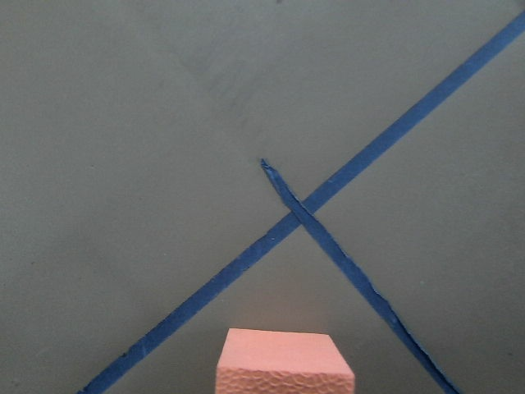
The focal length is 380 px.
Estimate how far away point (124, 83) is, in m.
0.235
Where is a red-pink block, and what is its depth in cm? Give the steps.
Location: (261, 361)
Opposite edges: (219, 361), (344, 361)
Span in pixels = 344 − 219 = 125 px
True span ≈ 5.9 cm
Distance = focal length × true span / span in pixels = 380 × 5.9 / 125 = 17.9 cm
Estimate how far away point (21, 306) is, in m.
0.225
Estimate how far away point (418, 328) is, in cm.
22.4
